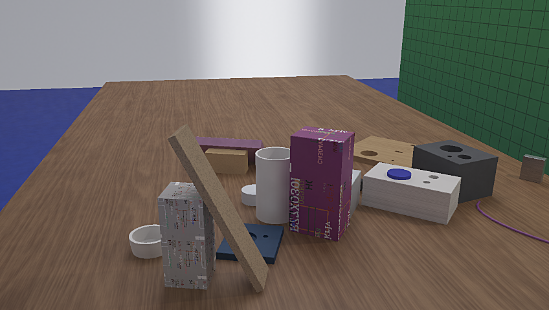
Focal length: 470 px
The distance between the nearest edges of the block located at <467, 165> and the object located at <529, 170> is 121 millimeters.
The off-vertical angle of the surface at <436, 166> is 0°.
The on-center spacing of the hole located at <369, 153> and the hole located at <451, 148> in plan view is 201 millimeters.
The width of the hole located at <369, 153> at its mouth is 40 millimeters.
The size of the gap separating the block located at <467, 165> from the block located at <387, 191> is 4 millimeters.
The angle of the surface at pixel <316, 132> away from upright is 90°.
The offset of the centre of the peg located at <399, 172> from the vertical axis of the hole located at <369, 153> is 248 millimeters.
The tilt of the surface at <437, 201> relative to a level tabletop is 90°.
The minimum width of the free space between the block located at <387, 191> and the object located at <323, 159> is 85 millimeters.
